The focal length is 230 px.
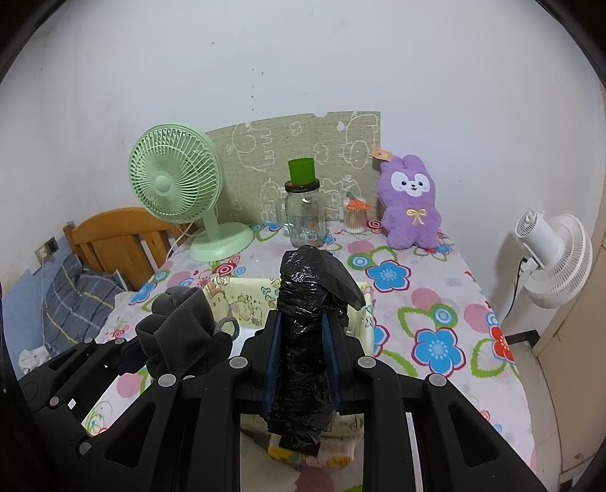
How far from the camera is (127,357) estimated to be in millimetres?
97

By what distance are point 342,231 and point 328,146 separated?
21.3 centimetres

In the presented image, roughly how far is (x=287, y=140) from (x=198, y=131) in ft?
0.80

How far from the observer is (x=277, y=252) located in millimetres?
514

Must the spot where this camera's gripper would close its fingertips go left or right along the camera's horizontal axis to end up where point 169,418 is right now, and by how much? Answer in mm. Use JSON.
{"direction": "left", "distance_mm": 40}

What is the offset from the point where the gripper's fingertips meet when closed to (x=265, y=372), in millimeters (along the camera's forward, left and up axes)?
(-55, 13, -3)

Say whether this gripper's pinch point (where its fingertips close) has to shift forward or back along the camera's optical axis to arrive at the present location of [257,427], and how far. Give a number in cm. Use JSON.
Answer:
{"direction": "forward", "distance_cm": 6.1}

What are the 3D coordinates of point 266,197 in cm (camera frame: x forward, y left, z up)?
(61.5, 9.3, 16.7)

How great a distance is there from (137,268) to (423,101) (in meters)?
1.15

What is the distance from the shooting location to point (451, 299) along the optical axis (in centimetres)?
32.6

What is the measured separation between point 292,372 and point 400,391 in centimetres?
6.0

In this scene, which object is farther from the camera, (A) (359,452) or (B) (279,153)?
(B) (279,153)

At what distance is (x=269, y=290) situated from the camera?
10.78 inches

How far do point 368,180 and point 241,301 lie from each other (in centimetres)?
43.6

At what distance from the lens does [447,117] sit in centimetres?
41.0

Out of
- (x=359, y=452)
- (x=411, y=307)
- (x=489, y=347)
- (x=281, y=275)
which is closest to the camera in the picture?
(x=281, y=275)

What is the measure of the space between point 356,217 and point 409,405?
48.7cm

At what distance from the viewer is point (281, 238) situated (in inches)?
22.23

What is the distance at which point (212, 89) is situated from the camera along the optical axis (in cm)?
45.2

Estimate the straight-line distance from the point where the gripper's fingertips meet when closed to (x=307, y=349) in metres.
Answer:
0.02

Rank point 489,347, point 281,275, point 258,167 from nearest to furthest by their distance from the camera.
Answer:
1. point 281,275
2. point 489,347
3. point 258,167

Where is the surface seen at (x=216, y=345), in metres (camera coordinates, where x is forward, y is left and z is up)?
(0.114, 0.046, -0.046)

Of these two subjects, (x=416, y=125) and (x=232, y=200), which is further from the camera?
(x=232, y=200)

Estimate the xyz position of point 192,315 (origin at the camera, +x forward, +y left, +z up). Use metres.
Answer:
(0.112, 0.057, -0.030)

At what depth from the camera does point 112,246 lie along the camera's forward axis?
0.78m

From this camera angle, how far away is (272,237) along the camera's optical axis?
1.898ft

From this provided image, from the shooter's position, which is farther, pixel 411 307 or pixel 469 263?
pixel 469 263
